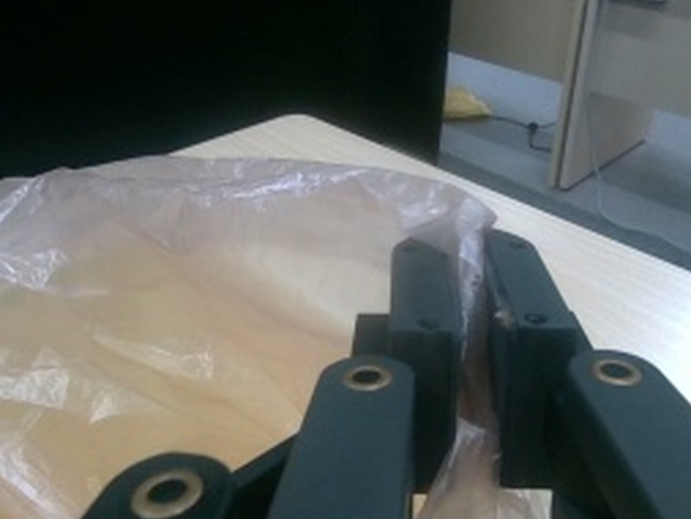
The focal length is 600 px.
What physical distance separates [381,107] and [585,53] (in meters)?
0.599

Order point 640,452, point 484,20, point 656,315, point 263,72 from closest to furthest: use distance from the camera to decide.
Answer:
point 640,452 < point 656,315 < point 263,72 < point 484,20

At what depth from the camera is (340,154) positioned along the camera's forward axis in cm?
58.6

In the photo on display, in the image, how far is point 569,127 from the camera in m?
1.669

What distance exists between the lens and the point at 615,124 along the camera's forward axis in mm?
1837

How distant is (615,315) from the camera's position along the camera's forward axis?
1.234 feet

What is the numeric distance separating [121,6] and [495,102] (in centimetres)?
173.1

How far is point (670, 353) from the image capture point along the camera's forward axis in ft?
1.130

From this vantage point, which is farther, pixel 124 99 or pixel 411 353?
pixel 124 99

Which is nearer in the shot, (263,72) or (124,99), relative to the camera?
(124,99)

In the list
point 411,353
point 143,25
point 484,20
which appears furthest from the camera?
point 484,20

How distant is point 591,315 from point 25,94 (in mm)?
863

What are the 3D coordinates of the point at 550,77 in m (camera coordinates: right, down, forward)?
(0.600, -0.531, 1.666)

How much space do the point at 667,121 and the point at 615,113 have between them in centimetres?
58.5

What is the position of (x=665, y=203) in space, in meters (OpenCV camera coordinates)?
(0.990, -0.172, 1.743)

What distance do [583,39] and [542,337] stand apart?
1.678 metres

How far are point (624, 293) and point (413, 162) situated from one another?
9.65 inches

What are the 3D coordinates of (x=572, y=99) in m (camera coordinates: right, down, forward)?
(0.645, -0.454, 1.617)

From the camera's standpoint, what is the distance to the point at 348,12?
4.134 ft

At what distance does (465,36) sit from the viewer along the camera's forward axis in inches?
71.41

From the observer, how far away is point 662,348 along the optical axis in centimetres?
34.9

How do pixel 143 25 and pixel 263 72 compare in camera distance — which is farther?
pixel 263 72

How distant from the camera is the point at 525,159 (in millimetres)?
2006
